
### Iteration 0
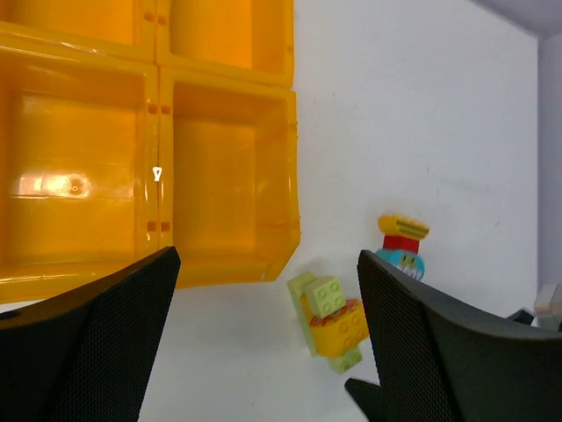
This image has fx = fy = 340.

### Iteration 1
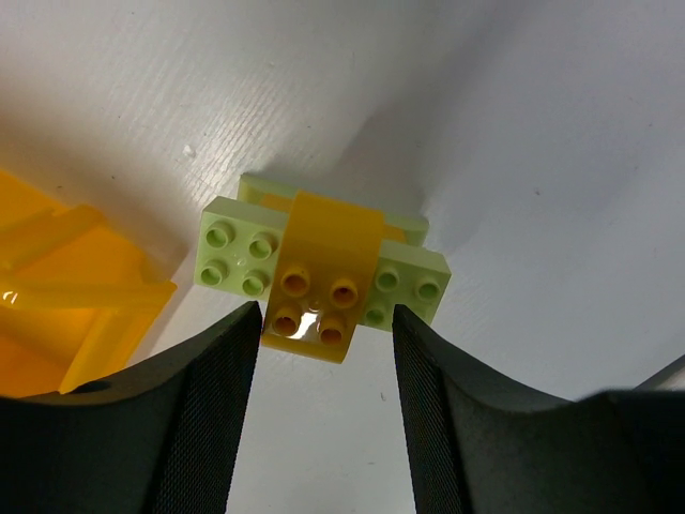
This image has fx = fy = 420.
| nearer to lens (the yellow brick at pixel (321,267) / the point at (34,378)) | The yellow brick at pixel (321,267). |
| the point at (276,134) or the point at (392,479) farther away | The point at (392,479). |
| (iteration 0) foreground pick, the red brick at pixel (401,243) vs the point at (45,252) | The point at (45,252). |
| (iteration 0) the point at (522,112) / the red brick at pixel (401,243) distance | 15.9 in. |
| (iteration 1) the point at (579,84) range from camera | 7.0 in. |
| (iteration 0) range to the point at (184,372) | 13.2 in. |
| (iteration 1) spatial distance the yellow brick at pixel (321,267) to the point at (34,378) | 8.1 in. |
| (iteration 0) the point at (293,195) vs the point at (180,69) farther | The point at (293,195). |
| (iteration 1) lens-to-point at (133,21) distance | 6.9 in. |
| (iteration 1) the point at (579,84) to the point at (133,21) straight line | 7.6 in. |
